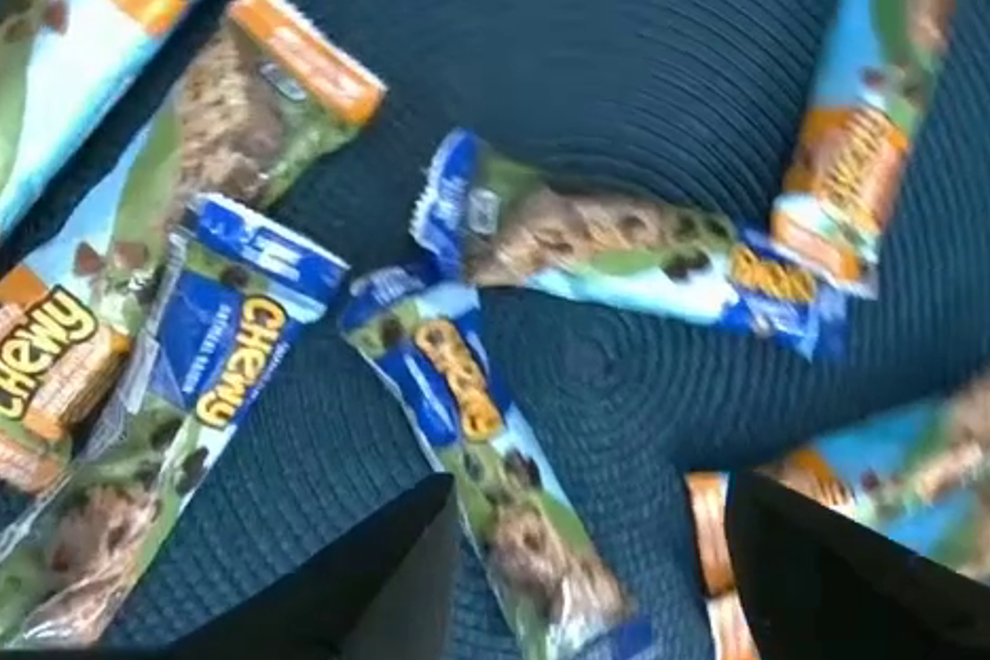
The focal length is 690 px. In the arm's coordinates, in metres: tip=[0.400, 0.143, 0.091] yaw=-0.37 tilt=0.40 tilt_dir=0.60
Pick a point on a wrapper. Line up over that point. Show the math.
Wrapper: pixel (580, 625)
Going straight down, the gripper lands at: (501, 437)
Error right in the picture ≈ 0.026 m
Error up in the picture ≈ -0.058 m
Picture right, in the arm's axes = (cos(yaw), sin(yaw)) = (cos(-0.37), sin(-0.37)) = (0.932, -0.362)
Picture up, in the arm's axes = (-sin(yaw), cos(yaw)) = (0.362, 0.932)
Move = error right × picture right + error up × picture up = 0.026 × (0.932, -0.362) + (-0.058) × (0.362, 0.932) = (0.003, -0.063) m
New position = tip + move = (0.400, 0.143) + (0.003, -0.063) = (0.403, 0.080) m
Distance to move = √(0.003² + (-0.063)²) = 0.063 m
Lined up to begin with (within 0.02 m)? 0.063 ≥ 0.02, so no
